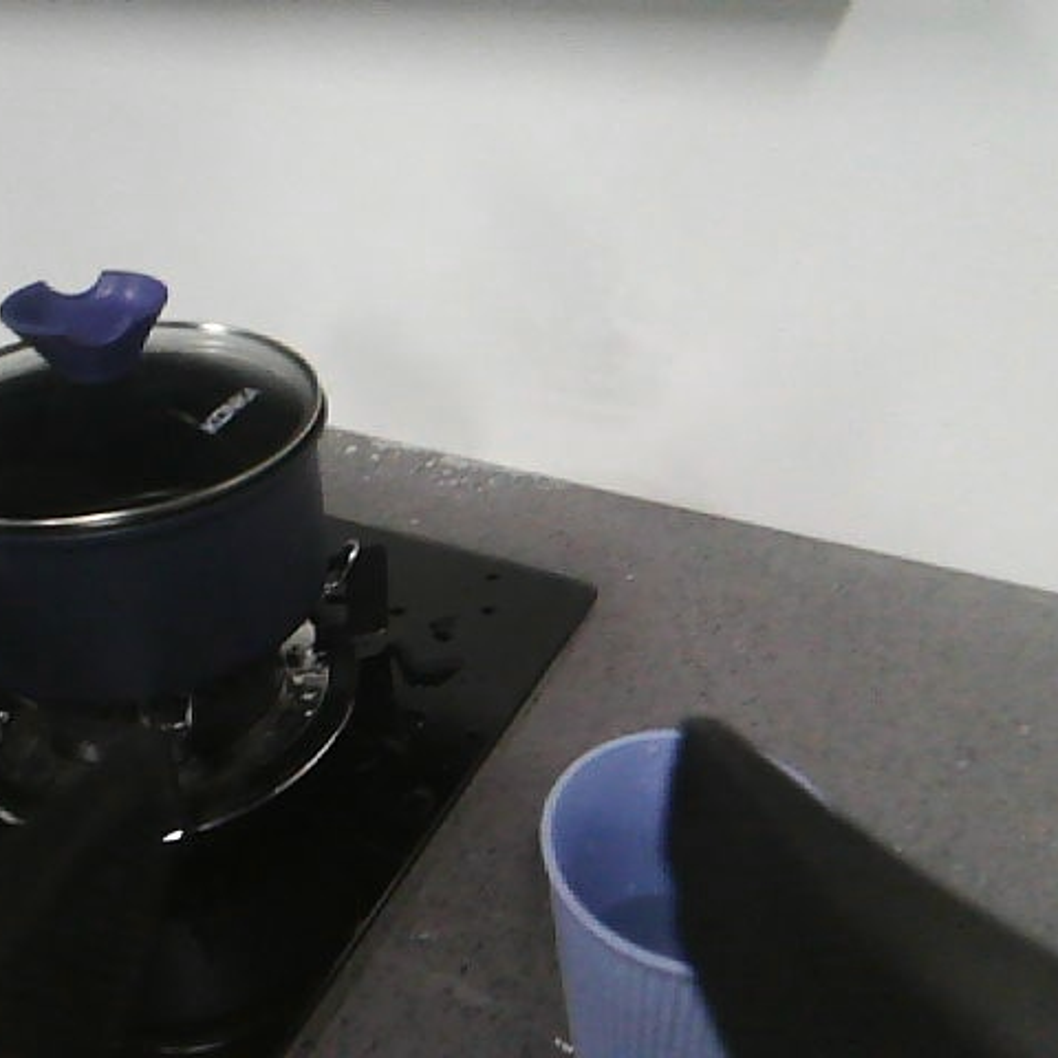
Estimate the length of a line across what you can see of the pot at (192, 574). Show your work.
Actual span ~ 15.4 cm
Opposite edges: (1, 687), (77, 293)
Span in the image = sqrt((77 - 1)**2 + (687 - 293)**2) = 401 px
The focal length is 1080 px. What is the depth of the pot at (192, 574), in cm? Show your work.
Distance from the camera = focal length * actual span / span in the image = 1080 * 15.4 / 401 = 41.5 cm
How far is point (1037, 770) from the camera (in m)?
0.463
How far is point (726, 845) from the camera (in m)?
0.119
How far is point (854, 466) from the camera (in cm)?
57.7
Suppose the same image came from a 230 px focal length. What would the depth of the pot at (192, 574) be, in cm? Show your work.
Distance from the camera = focal length * actual span / span in the image = 230 * 15.4 / 401 = 8.8 cm
